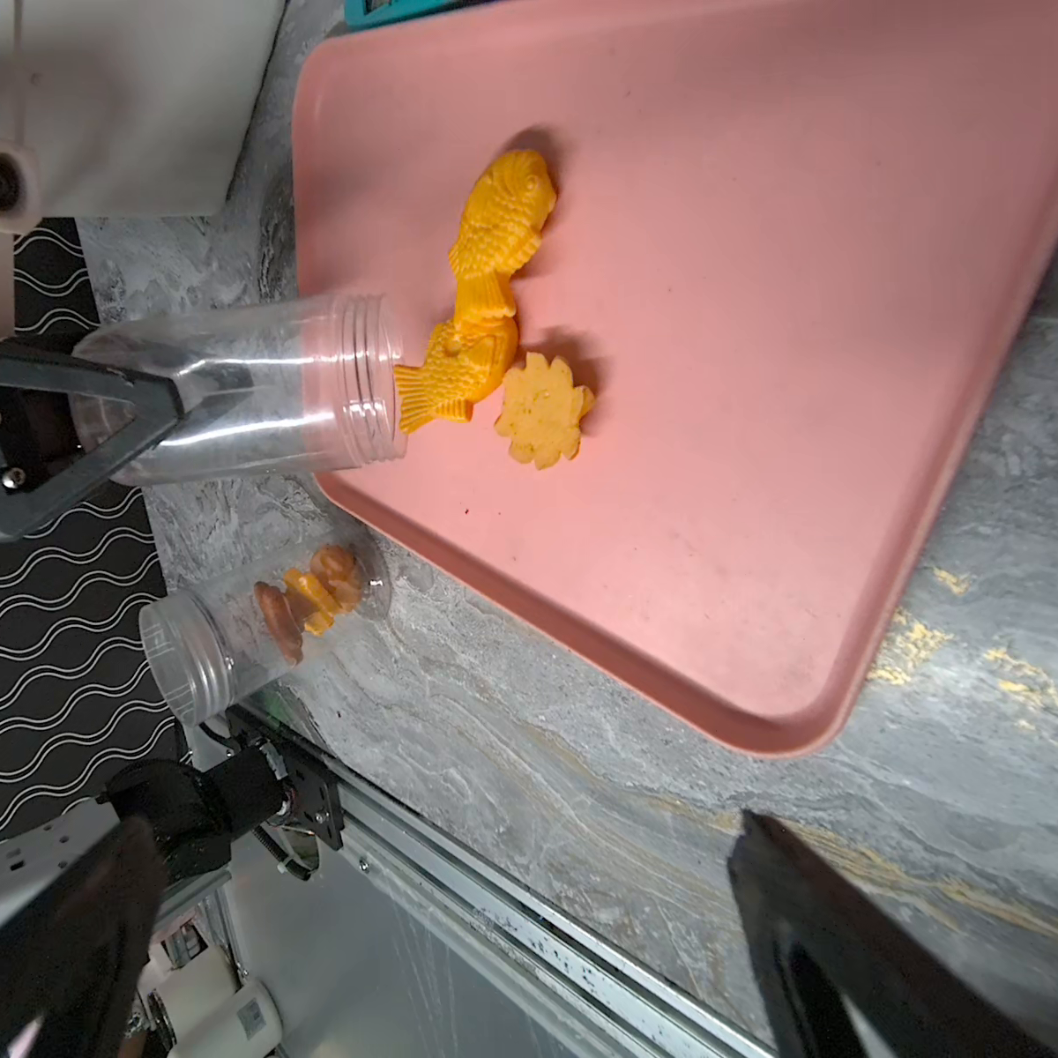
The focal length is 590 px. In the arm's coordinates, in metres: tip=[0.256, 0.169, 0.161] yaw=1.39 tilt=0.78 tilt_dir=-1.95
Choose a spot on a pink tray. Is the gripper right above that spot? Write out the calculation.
Pink tray: pixel (821, 167)
Where the gripper would land: (772, 571)
Error right in the picture ≈ -0.005 m, ignoring height (the point only appears right of the landing spot because of the viewpoint)
Error up in the picture ≈ 0.113 m
Picture right, in the arm's axes = (cos(yaw), sin(yaw)) = (cos(1.39), sin(1.39)) = (0.180, 0.984)
Picture up, in the arm's axes = (-sin(yaw), cos(yaw)) = (-0.984, 0.180)
Move = error right × picture right + error up × picture up = -0.005 × (0.180, 0.984) + 0.113 × (-0.984, 0.180) = (-0.112, 0.015) m
Target = tip + move = (0.256, 0.169) + (-0.112, 0.015) = (0.144, 0.184) m
Length of the move = √((-0.112)² + 0.015²) = 0.113 m
Lined up (within 0.02 m)? 0.113 ≥ 0.02, so no
